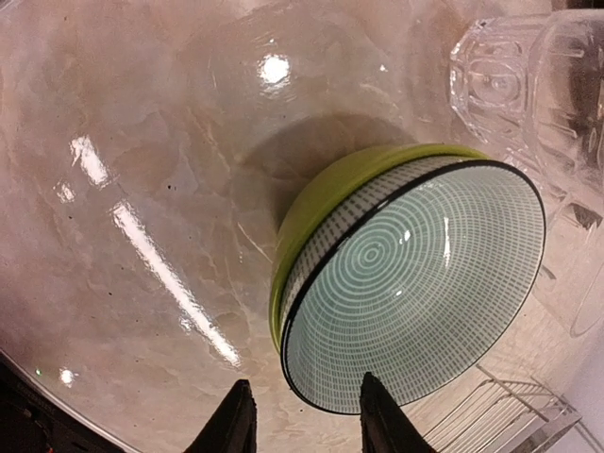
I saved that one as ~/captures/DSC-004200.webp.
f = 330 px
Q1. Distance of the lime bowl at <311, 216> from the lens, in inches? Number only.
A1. 3.7

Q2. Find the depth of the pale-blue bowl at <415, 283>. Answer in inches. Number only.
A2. 6.2

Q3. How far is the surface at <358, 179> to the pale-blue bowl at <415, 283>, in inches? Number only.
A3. 3.5

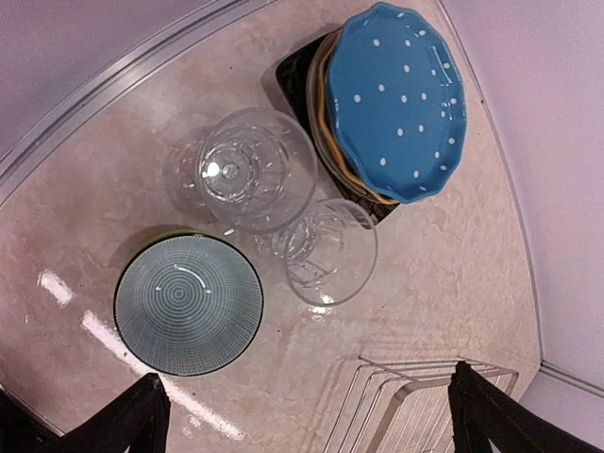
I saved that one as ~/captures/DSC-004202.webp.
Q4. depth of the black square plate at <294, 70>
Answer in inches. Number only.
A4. 11.0

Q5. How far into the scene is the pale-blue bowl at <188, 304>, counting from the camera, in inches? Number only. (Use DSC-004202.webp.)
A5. 9.9

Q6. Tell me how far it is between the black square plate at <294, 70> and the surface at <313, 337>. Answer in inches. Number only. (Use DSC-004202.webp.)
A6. 10.9

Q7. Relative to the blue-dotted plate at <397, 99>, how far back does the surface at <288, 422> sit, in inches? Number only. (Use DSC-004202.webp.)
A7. 2.7

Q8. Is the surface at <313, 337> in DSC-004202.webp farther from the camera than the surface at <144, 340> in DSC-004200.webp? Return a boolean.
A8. True

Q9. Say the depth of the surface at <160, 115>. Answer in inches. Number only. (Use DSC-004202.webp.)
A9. 10.1

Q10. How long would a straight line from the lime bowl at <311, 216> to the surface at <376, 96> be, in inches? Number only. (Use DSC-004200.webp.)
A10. 2.9

